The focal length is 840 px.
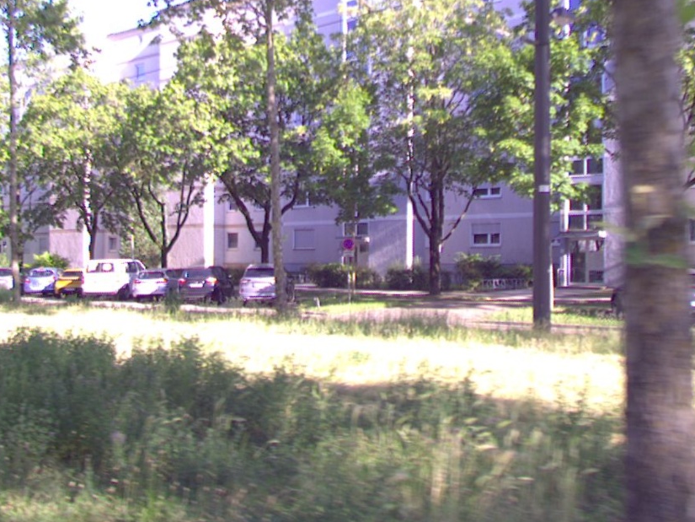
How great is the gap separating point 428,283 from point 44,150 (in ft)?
80.0

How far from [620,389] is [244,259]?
5315 cm

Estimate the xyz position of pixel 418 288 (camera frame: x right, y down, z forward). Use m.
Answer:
(3.54, 1.36, 42.05)

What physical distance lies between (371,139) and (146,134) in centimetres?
1083

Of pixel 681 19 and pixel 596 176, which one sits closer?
pixel 681 19

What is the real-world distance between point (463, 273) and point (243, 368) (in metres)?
30.7

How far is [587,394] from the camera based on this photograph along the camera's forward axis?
8.58 metres

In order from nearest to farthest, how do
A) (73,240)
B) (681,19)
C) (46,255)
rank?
(681,19)
(73,240)
(46,255)

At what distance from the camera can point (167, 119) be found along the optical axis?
38.0 m

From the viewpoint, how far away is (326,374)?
10.1 m

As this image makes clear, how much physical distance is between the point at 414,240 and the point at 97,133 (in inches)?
750

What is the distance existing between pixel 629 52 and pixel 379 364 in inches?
325

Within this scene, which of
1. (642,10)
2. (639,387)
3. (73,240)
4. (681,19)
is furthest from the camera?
(73,240)

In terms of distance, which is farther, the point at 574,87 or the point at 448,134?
the point at 448,134

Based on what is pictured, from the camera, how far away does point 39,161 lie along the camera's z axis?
50770 millimetres

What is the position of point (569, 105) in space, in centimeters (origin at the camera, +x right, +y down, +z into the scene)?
(734, -497, 2776)

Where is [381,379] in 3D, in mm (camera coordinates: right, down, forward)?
(378, 1305, 9526)

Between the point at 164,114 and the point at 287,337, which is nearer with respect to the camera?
the point at 287,337

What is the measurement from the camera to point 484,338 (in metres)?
14.9

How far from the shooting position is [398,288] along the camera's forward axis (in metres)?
43.1

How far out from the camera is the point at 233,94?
39.0 m

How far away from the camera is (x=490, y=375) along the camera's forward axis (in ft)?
32.8

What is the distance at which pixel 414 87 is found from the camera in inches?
1304
